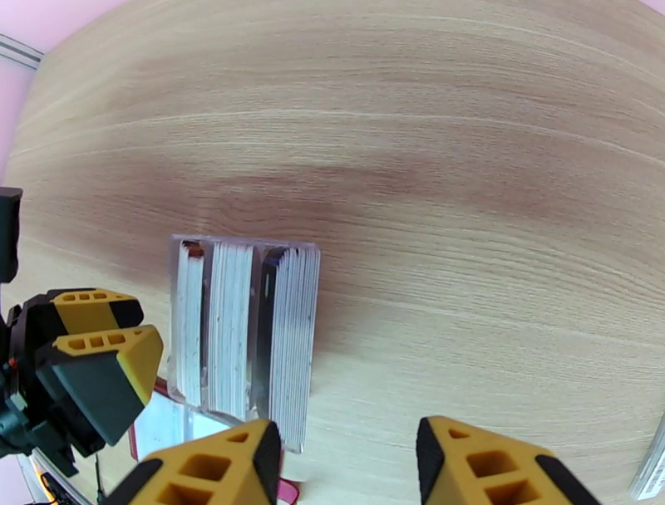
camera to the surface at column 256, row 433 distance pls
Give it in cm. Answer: Looks like 7.8 centimetres.
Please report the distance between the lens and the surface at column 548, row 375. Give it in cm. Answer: 18.2 centimetres, roughly.
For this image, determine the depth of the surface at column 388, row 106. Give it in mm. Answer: Around 207 millimetres.
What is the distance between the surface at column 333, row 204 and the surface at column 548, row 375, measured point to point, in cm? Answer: ~17.5 centimetres
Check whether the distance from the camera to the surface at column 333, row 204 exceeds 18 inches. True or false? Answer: false
